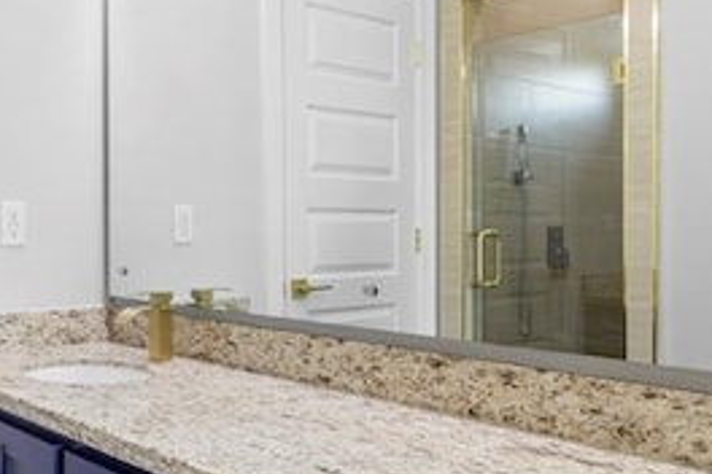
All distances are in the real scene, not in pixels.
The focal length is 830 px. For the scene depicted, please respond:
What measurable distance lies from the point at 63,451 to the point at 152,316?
624 mm

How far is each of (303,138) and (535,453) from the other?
84cm

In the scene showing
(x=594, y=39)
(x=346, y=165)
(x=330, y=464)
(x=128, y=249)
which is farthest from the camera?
(x=128, y=249)

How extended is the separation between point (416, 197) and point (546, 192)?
0.25 metres

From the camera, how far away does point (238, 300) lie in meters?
2.02

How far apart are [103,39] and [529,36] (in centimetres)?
129

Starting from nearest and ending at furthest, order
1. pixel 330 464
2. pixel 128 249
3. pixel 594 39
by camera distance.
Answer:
pixel 330 464 < pixel 594 39 < pixel 128 249

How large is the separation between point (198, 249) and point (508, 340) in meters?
0.88

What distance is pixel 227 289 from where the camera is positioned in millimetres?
2042

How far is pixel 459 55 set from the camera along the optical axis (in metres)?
1.58

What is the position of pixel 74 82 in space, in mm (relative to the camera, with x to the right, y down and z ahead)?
(-778, -432, 2210)

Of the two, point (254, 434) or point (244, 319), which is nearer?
point (254, 434)

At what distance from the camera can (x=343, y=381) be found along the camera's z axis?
1749 mm

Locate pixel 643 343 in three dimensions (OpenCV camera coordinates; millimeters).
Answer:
(416, 161, 1384)

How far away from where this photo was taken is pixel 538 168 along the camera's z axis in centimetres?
150

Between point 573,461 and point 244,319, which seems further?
point 244,319

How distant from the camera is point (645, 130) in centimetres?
137

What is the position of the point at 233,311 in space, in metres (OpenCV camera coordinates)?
(-0.30, 0.18, 2.02)

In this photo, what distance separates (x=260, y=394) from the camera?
1.67m

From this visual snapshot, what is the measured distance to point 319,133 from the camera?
5.94 feet

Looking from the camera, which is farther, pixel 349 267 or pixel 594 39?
pixel 349 267

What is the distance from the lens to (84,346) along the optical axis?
86.9 inches

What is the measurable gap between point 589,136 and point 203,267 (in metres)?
1.03
